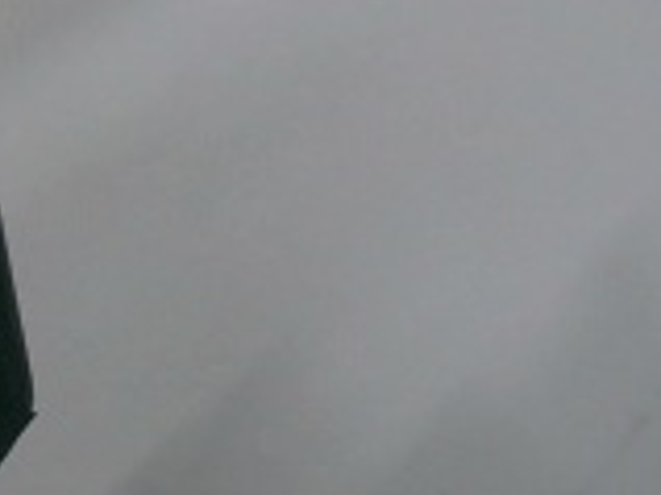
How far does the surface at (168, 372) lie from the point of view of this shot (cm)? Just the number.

13

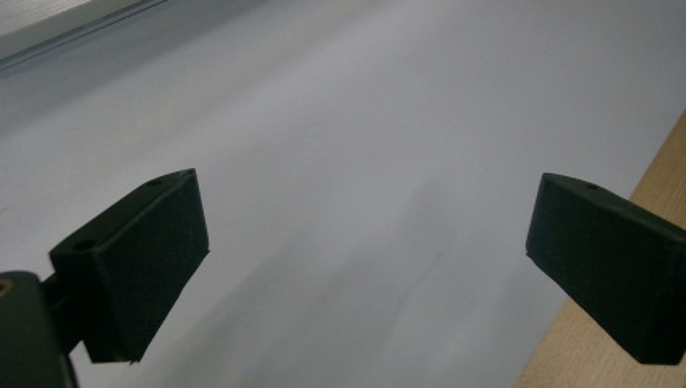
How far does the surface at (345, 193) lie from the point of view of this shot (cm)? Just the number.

15

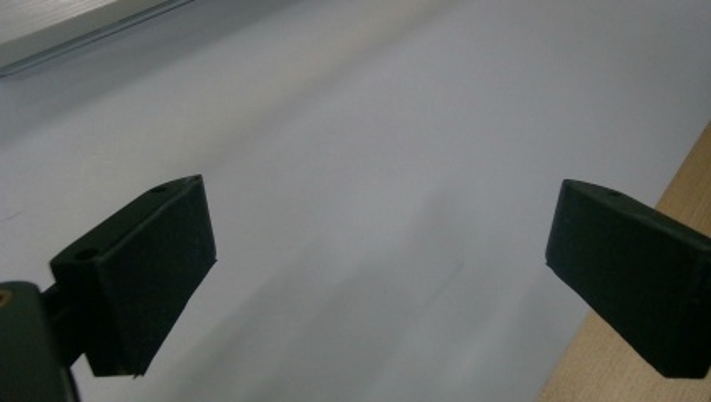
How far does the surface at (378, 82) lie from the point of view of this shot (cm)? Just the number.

19

